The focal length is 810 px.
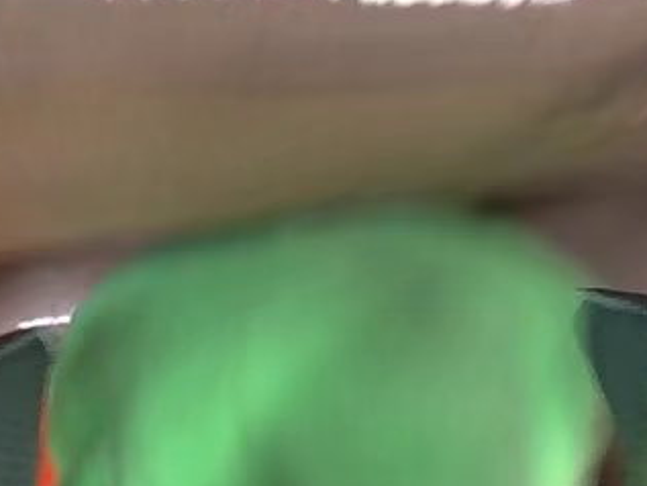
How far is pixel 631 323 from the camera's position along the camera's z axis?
9.9 cm

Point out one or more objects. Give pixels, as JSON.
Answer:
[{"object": "green plush toy", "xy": [307, 409]}]

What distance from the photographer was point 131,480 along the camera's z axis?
11.8 centimetres

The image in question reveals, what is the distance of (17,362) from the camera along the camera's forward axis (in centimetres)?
9.1

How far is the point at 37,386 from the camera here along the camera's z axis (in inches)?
3.74
